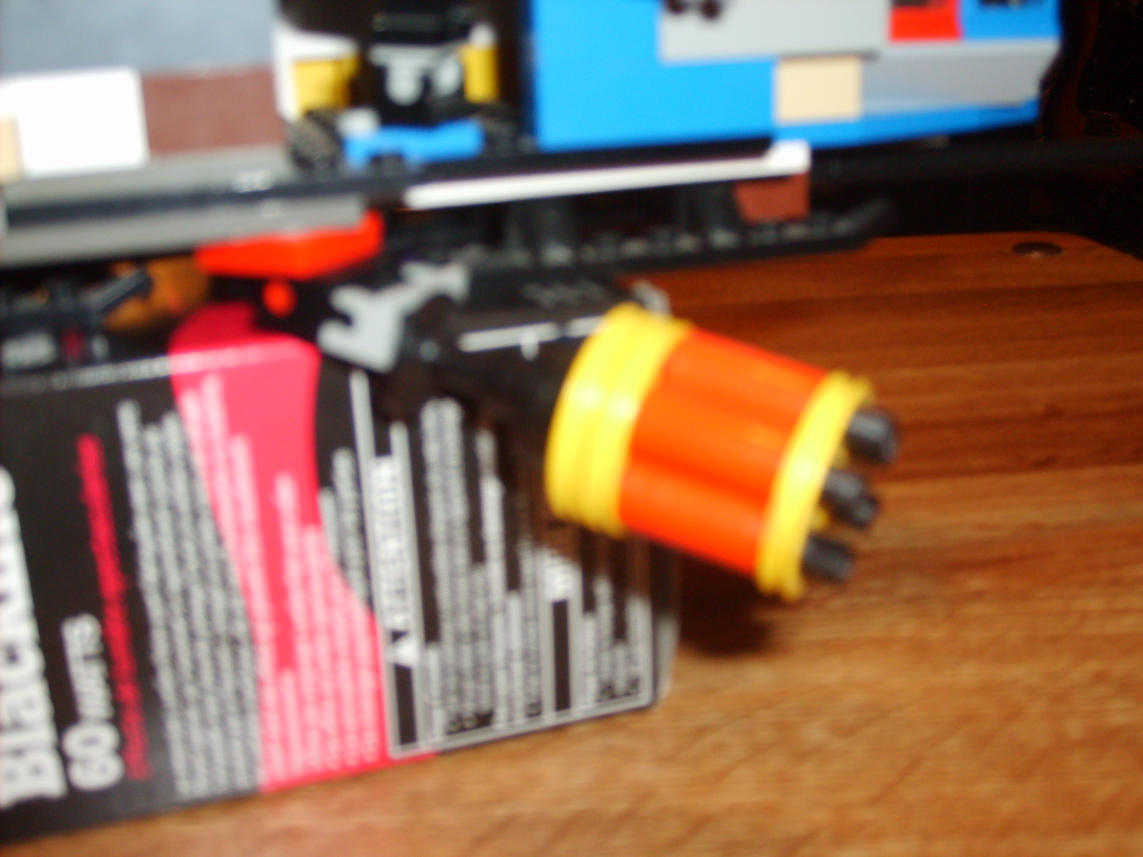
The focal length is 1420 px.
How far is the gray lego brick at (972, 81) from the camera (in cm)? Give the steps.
Edges: (861, 75), (1051, 62)
Real size ≈ 2.5 cm
Size in pixels = √((1051 - 861)² + (75 - 62)²) = 190 px
Depth = focal length × real size / size in pixels = 1420 × 2.5 / 190 = 18.7 cm
